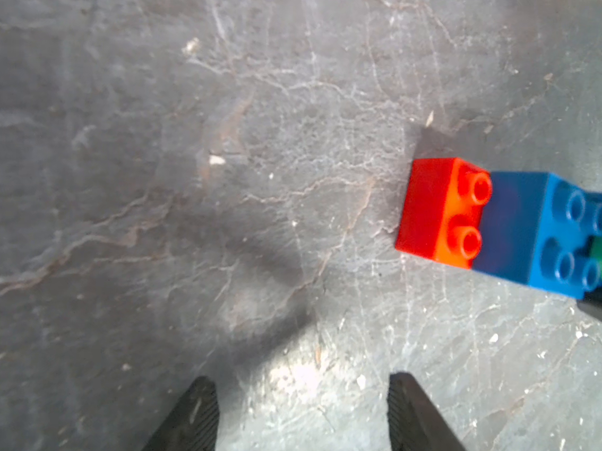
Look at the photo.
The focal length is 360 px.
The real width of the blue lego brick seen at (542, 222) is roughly 0.033 m.
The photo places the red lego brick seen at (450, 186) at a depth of 0.111 m.
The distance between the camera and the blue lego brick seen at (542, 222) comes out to 0.102 m.
